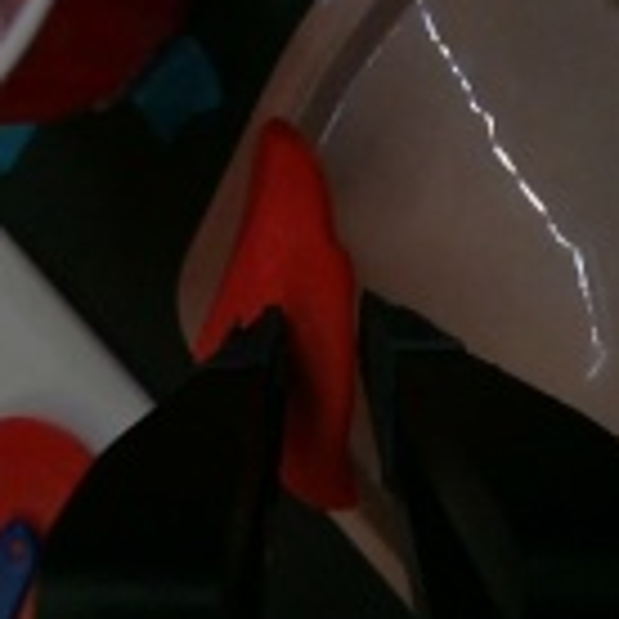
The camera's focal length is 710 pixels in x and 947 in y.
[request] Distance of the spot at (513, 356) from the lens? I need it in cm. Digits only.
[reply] 19.8
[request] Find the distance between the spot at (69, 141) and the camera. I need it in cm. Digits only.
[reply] 20.5
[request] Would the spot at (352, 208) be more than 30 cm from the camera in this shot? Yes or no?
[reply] no
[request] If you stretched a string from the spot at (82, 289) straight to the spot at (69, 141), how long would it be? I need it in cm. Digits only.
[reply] 3.3
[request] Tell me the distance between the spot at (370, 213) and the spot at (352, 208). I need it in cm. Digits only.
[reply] 0.5
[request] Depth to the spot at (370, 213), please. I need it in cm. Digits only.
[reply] 19.8
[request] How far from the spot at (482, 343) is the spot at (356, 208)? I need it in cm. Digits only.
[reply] 4.5
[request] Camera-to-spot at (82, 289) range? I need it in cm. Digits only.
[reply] 20.8
